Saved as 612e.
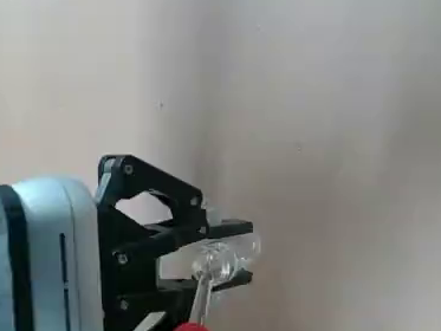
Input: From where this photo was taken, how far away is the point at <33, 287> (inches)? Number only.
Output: 5.5
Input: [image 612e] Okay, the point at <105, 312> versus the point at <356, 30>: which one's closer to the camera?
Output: point at <105, 312>
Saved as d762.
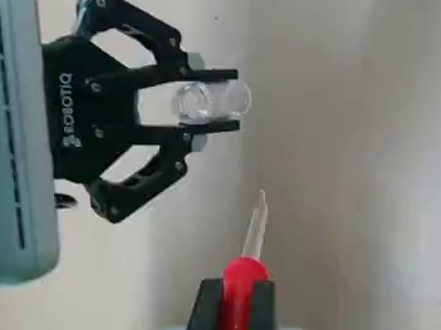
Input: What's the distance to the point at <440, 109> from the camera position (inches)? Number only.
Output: 14.8
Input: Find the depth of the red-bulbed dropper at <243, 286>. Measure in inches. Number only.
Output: 6.0
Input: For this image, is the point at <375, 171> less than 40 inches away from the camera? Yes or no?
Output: Yes.
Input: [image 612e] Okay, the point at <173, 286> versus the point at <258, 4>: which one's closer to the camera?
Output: point at <173, 286>
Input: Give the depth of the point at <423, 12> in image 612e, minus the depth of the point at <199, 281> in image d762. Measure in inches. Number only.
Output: -8.1
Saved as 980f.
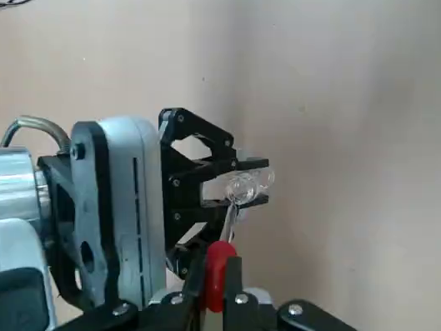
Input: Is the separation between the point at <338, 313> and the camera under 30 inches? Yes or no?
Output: Yes.
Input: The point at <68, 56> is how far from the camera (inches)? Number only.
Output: 28.2
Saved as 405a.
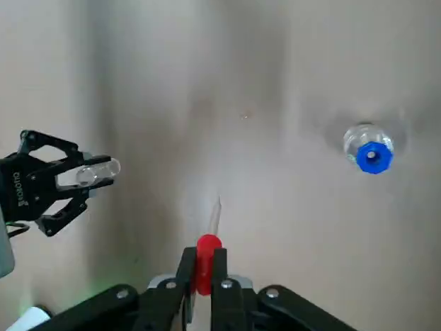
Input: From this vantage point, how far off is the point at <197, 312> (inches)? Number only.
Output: 23.3
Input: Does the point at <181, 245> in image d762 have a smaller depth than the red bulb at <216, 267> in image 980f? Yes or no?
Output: No.
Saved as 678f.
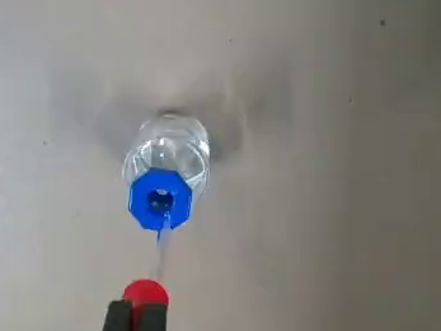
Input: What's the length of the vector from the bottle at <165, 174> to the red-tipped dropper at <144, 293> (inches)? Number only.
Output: 4.7
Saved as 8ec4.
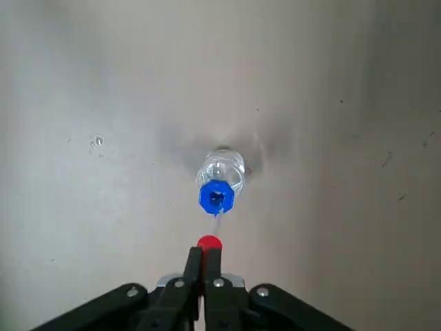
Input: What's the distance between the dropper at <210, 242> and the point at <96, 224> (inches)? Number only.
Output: 12.5
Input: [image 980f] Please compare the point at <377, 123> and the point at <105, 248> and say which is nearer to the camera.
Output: point at <105, 248>
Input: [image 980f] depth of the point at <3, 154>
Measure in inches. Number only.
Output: 7.0
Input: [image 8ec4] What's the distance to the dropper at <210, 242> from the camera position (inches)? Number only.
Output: 6.1
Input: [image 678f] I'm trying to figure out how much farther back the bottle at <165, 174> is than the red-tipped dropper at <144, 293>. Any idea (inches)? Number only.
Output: 4.5
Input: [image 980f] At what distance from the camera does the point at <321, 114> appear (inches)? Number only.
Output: 15.8
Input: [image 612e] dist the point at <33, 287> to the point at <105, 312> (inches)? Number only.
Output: 4.0
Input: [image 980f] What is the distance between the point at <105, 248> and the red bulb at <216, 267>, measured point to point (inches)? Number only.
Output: 1.9
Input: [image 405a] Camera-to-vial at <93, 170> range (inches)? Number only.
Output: 14.8
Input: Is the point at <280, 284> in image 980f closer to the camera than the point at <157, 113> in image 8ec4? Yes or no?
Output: No.
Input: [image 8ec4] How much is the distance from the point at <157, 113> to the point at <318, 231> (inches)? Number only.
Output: 10.9
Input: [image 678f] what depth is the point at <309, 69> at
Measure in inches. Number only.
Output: 13.7
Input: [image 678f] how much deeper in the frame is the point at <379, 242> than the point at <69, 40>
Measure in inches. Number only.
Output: 2.2
